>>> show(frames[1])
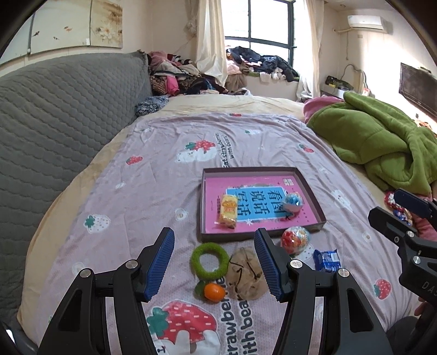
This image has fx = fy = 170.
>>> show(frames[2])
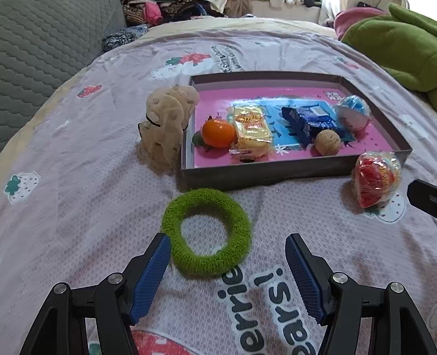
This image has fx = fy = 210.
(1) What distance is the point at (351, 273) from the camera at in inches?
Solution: Roughly 5.1 inches
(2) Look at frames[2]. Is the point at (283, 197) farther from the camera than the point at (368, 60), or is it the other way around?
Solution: The point at (368, 60)
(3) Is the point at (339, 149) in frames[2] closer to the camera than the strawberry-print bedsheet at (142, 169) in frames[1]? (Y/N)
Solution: Y
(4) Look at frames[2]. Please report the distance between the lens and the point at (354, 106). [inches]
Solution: Roughly 8.4 inches
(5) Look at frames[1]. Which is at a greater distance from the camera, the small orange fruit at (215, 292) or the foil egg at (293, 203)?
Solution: The foil egg
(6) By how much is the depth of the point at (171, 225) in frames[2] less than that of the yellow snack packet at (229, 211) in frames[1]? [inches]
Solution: 8.5 inches
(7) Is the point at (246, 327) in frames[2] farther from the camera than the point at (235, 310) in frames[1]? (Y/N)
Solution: N
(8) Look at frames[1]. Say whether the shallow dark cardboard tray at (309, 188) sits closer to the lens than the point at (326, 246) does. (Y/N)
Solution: N
